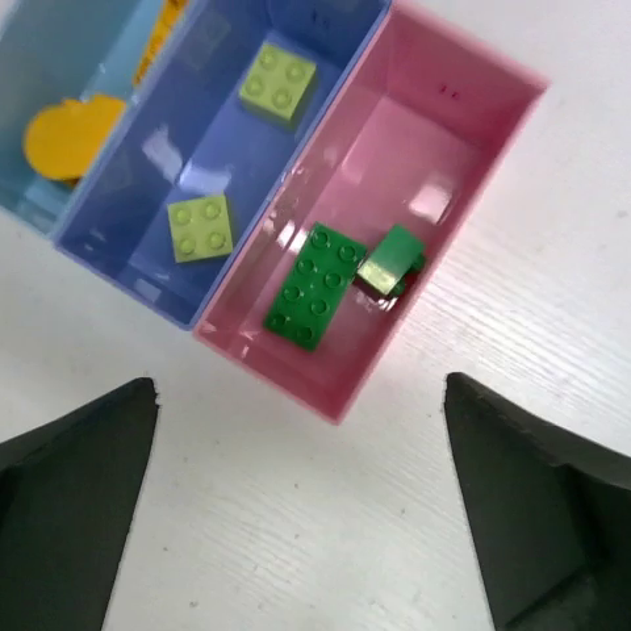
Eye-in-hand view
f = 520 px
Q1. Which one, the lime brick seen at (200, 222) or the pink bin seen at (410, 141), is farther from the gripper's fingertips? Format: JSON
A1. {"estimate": "pink bin"}

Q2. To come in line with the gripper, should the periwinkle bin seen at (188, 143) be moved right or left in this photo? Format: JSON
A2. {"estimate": "right"}

